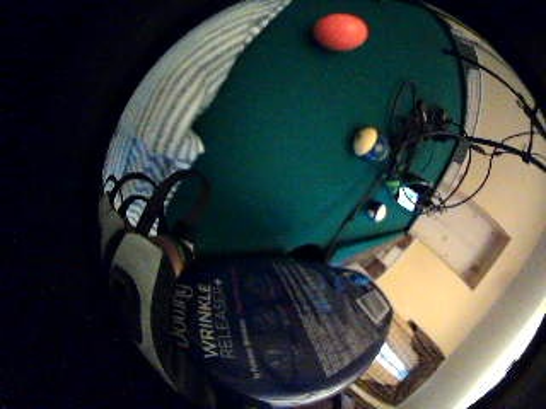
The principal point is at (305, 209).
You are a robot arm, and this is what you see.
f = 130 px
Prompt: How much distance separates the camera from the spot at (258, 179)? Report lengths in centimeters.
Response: Roughly 16.3 centimeters.

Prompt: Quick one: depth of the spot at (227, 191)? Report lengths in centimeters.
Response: Roughly 15.0 centimeters.

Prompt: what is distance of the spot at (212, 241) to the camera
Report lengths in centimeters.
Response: Roughly 17.4 centimeters.

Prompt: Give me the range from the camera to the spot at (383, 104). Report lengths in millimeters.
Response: Roughly 172 millimeters.

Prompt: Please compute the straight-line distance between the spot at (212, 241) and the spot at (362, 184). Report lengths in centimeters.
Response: Roughly 31.1 centimeters.

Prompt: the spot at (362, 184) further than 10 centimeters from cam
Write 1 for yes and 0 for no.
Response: 1

